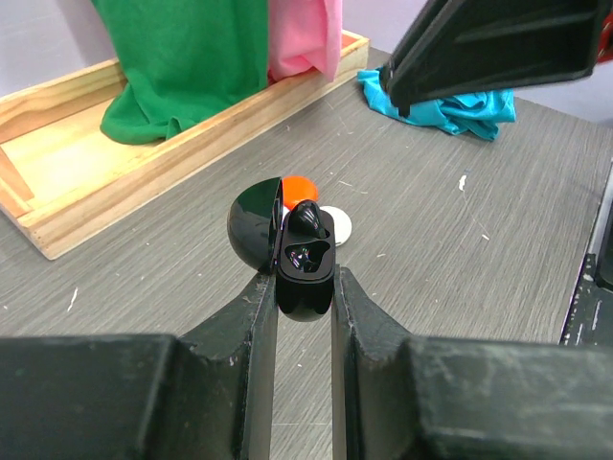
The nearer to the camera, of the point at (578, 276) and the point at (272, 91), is the point at (578, 276).
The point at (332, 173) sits 47.2cm from the camera.
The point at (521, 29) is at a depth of 15.0cm.
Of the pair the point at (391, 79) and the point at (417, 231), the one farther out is the point at (417, 231).
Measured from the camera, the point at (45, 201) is 41.0cm away.
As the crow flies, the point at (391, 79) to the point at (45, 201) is 40.5cm.
